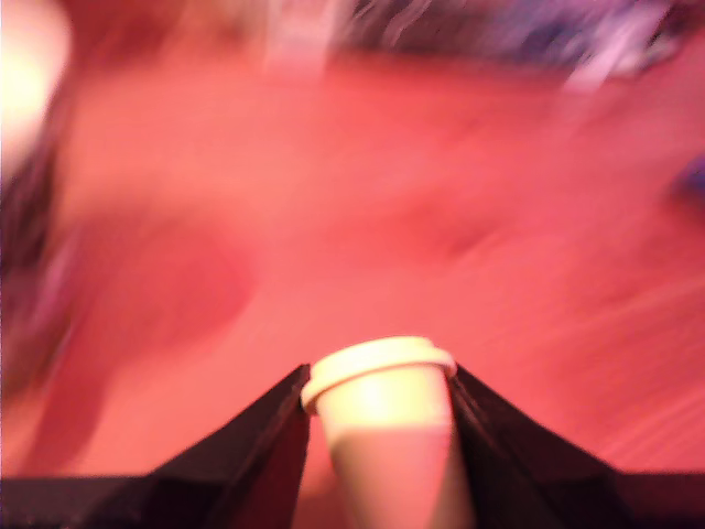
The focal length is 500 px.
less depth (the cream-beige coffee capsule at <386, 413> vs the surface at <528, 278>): cream-beige coffee capsule at <386, 413>
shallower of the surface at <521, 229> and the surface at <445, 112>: surface at <521, 229>
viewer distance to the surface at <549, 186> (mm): 279
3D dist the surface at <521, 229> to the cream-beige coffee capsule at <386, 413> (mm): 173
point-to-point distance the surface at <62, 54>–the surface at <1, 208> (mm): 200
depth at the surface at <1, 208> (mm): 100
